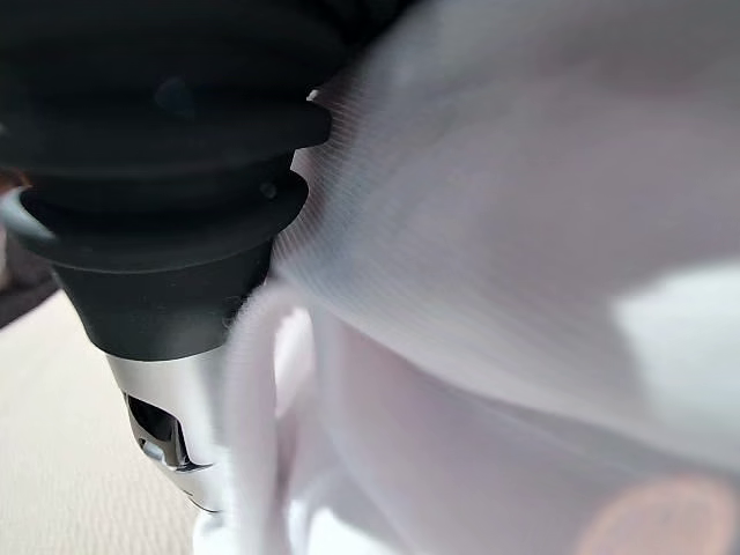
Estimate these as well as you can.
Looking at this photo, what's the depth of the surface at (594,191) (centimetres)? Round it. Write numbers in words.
six centimetres

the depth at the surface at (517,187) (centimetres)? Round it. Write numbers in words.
seven centimetres

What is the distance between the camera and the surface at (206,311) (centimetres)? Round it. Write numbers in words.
seven centimetres

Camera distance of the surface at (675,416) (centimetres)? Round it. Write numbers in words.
seven centimetres

